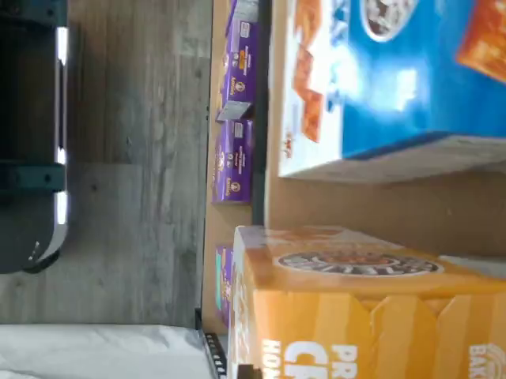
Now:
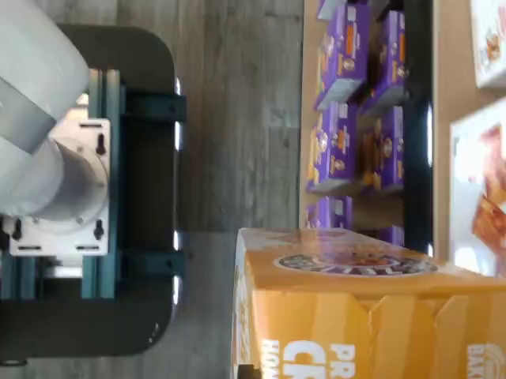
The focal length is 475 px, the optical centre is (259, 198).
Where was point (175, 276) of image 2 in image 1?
[59, 194]
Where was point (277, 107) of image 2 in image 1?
[188, 35]
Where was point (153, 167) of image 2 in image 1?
[33, 77]
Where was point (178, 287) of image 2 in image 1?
[65, 207]
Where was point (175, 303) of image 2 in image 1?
[61, 223]
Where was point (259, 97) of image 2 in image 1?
[170, 23]
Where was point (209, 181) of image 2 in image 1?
[115, 109]
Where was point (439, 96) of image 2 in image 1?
out of view
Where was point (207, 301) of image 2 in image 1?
[113, 233]
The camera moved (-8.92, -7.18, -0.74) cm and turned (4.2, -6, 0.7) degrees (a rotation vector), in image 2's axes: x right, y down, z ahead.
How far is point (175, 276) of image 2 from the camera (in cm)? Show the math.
In image 1: (59, 194)
Lens distortion: small
Corrected for the turn = (59, 194) rotated by (-4.2, 6, -0.7) degrees = (115, 230)
Parallax in x = 115 - 175 = -60 px
Pixels from centre = 115 - 259 = -144 px
Depth = (focal length · move right - pixels from centre · move ahead) / parallax = (475 · (-8.92) - (-144) · (-0.74)) / (-60) = (-4237 - 106.56) / (-60) = -4343.56 / (-60) = 72.4 cm
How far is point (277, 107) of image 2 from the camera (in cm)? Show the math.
In image 1: (188, 35)
Lens distortion: small
Corrected for the turn = (188, 35) rotated by (-4.2, 6, -0.7) degrees = (238, 75)
Parallax in x = 238 - 277 = -39 px
Pixels from centre = 238 - 259 = -21 px
Depth = (focal length · move right - pixels from centre · move ahead) / parallax = (475 · (-8.92) - (-21) · (-0.74)) / (-39) = (-4237 - 15.54) / (-39) = -4252.54 / (-39) = 109.0 cm
